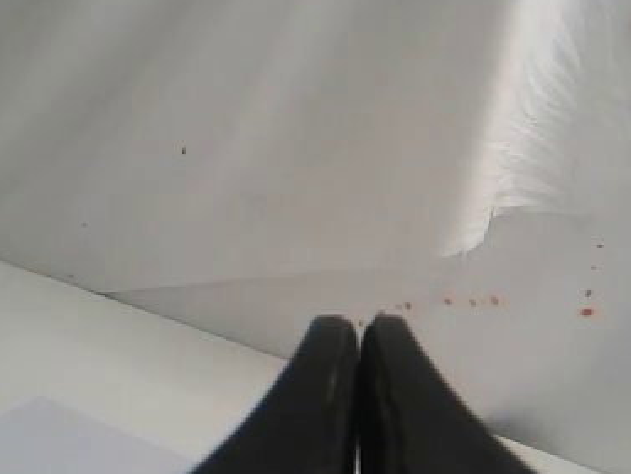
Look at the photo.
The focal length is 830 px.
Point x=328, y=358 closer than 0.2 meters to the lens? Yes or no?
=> Yes.
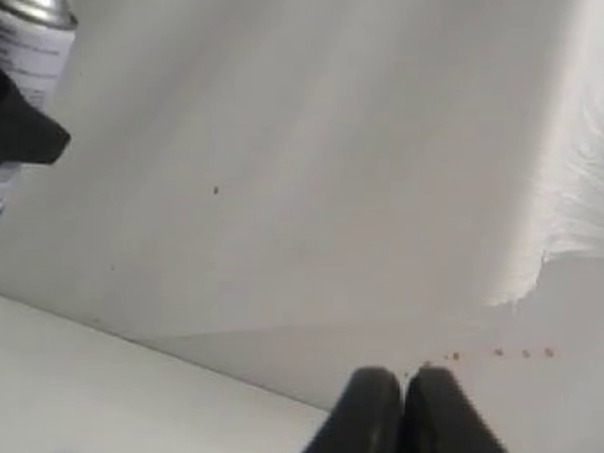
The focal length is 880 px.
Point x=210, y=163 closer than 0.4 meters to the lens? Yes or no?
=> No.
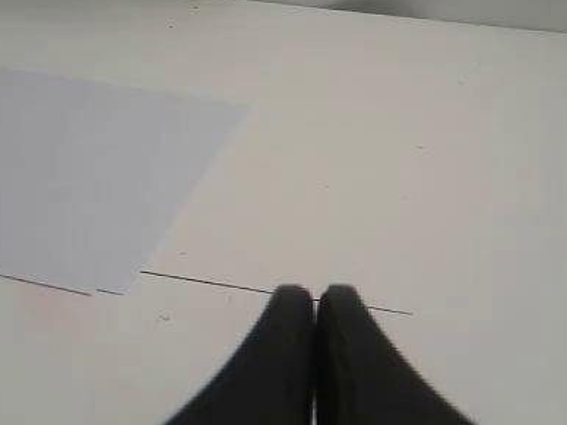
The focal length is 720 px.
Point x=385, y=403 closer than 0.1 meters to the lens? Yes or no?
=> Yes.
